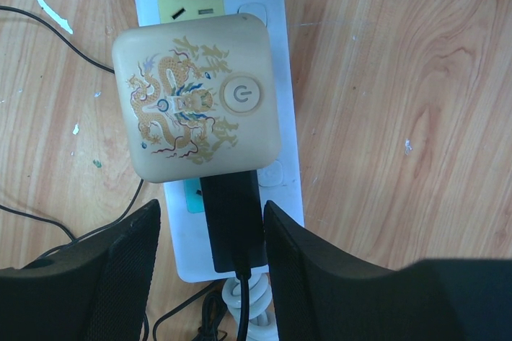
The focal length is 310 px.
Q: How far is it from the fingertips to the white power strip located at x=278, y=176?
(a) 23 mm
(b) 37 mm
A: b
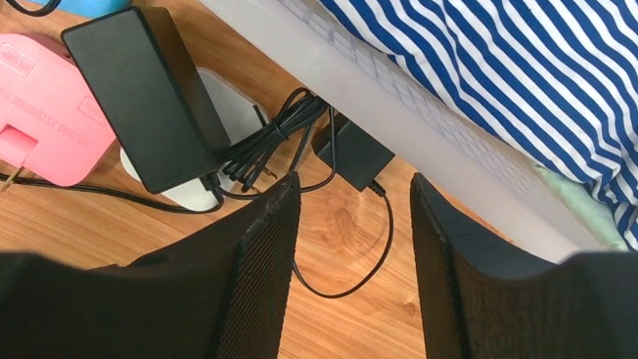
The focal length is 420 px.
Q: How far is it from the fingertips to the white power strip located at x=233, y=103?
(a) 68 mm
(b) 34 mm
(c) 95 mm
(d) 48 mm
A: c
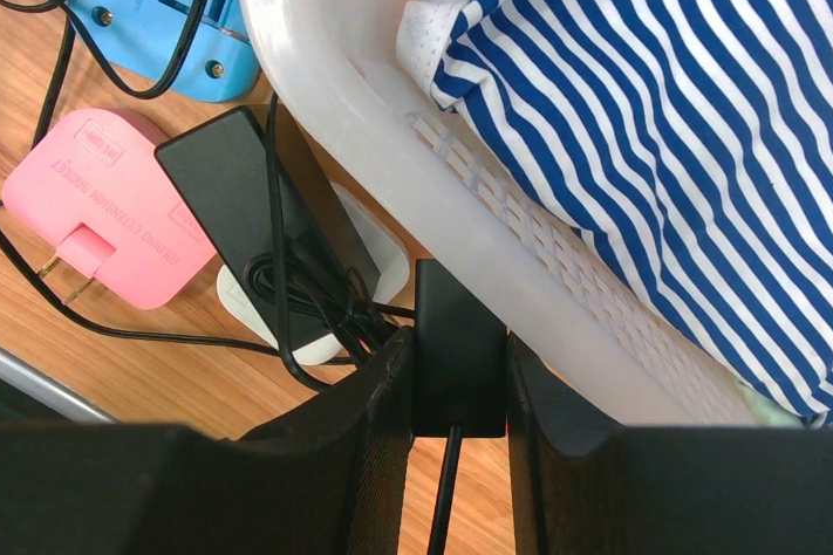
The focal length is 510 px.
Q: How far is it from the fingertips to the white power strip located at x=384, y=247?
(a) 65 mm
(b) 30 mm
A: a
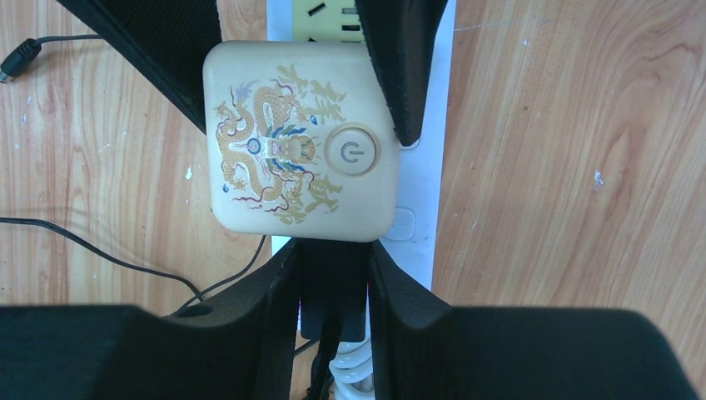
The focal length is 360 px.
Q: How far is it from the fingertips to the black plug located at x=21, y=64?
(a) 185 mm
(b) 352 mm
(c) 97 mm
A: a
